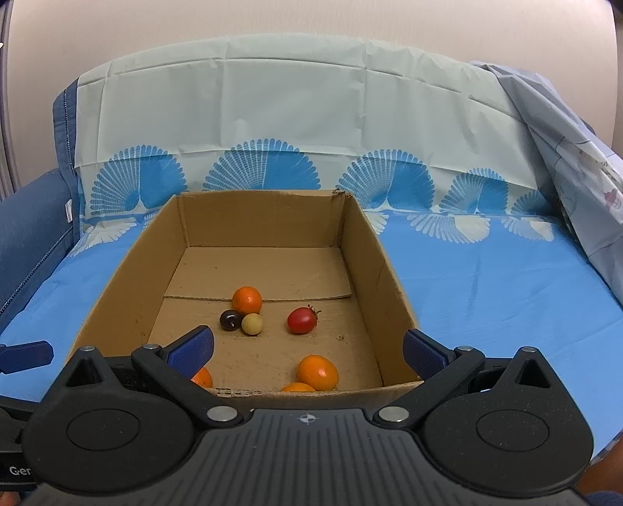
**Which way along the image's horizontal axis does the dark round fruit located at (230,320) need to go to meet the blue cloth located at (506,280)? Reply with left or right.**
right

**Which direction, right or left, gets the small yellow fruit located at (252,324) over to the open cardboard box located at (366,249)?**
right

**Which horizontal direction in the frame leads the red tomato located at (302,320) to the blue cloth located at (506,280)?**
right

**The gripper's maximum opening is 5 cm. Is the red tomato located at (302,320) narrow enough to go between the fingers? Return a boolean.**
true

